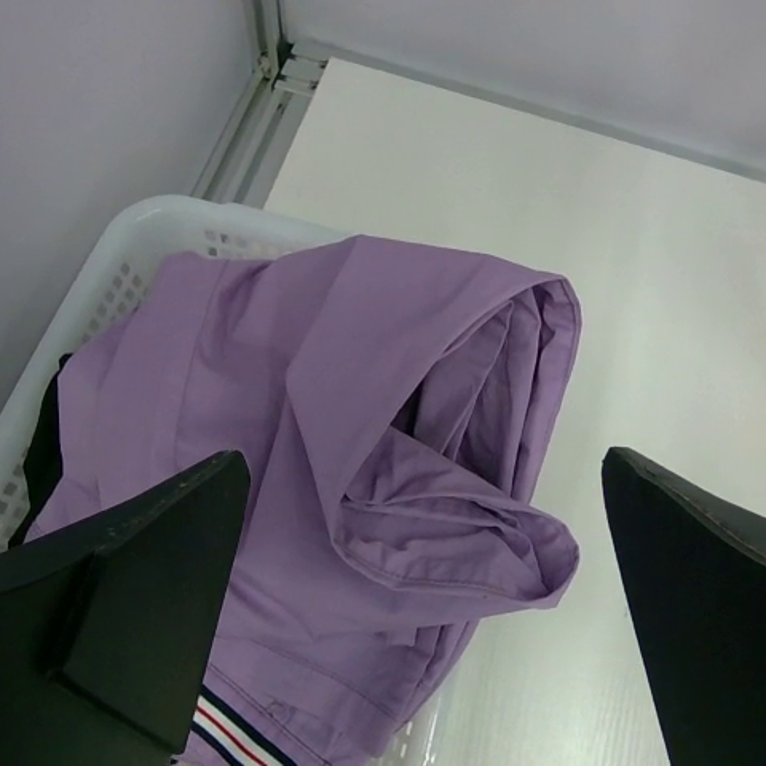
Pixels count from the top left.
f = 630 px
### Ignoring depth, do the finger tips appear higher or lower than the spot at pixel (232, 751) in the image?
The finger tips are higher in the image.

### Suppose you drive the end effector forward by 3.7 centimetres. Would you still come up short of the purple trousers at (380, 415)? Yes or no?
Yes.

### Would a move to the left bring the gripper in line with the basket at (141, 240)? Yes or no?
Yes.

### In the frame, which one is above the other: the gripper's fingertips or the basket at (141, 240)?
In the frame, the basket at (141, 240) is above the gripper's fingertips.

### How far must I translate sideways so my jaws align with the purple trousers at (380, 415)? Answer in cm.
Approximately 1.6 centimetres left.

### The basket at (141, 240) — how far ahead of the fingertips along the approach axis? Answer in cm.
About 24.5 centimetres.

